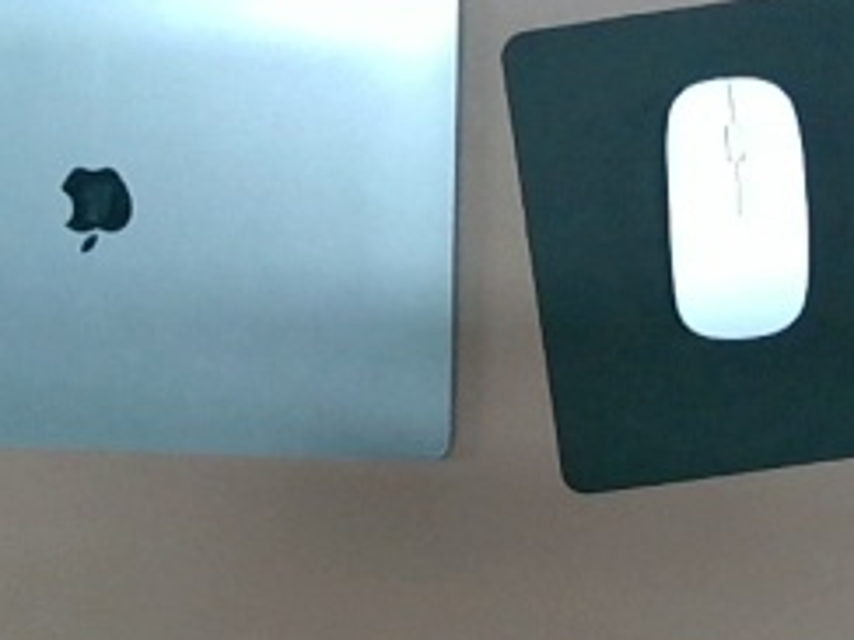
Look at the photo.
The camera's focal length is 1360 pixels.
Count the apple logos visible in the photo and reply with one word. One
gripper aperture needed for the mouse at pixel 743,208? About 59mm.
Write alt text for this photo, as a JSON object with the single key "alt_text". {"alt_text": "A closed silver laptop with a dark apple logo beside a white computer mouse on a dark mouse pad."}
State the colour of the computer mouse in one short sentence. The computer mouse is white.
